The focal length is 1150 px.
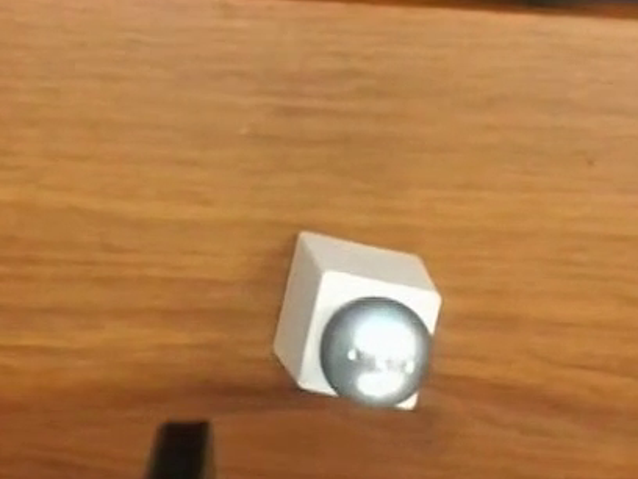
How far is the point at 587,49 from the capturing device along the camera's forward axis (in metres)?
0.337

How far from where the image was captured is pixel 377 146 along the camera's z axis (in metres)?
0.336

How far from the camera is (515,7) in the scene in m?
0.334

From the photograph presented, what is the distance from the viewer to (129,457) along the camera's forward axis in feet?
1.113

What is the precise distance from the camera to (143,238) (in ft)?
1.092

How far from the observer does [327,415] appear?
343 millimetres

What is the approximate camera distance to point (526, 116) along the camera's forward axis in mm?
338

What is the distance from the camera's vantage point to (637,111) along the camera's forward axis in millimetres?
341

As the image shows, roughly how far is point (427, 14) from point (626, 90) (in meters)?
0.063

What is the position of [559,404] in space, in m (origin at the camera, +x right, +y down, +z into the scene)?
(0.074, 0.051, 0.348)

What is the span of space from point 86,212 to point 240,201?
0.144ft

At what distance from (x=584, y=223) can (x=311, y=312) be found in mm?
105

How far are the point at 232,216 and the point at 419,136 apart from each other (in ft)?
0.194

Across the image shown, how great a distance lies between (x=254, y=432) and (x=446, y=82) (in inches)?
4.63

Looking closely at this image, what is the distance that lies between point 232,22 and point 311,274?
8.0 centimetres

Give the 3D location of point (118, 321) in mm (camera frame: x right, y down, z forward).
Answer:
(-59, 24, 335)

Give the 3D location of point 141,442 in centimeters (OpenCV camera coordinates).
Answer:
(-5.3, 6.1, 33.9)

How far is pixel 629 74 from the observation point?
33.9 cm
